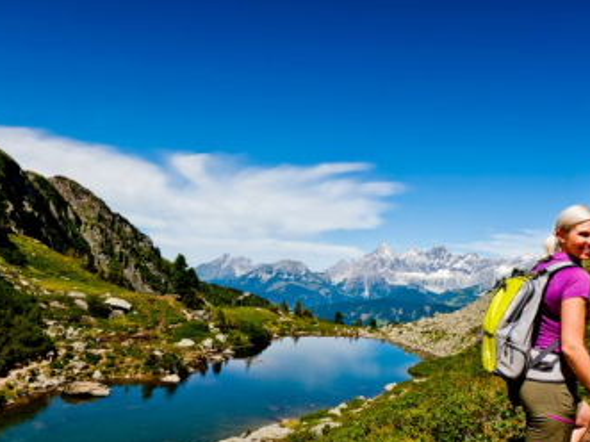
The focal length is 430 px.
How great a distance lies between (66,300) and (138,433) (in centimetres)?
4424

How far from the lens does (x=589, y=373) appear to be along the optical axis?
3.61 metres

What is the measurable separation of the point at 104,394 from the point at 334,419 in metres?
31.0

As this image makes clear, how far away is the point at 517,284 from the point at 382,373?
7051cm

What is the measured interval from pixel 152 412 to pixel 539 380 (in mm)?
42406

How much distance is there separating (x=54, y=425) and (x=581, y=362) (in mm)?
41411

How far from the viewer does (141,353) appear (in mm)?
57079

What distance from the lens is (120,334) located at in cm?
6409

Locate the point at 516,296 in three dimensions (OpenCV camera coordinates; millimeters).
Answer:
(2228, 793, 4080)

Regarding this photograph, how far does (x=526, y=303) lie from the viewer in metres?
3.98

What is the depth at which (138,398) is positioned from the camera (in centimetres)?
4411

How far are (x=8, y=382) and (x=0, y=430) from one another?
32.5ft

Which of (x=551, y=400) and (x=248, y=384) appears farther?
(x=248, y=384)

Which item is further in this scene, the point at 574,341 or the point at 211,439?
the point at 211,439

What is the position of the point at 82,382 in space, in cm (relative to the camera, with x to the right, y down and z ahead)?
(-2320, 1824, 4622)

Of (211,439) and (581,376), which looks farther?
(211,439)

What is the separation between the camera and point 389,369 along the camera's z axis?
236 feet

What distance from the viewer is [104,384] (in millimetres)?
47835

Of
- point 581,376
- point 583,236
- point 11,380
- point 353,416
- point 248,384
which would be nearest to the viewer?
point 581,376

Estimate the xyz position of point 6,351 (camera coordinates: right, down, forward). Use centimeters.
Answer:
(-2996, 1418, 4468)

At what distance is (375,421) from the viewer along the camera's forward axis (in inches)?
517

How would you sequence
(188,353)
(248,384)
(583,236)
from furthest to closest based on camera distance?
(188,353)
(248,384)
(583,236)

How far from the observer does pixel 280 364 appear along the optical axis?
240 feet
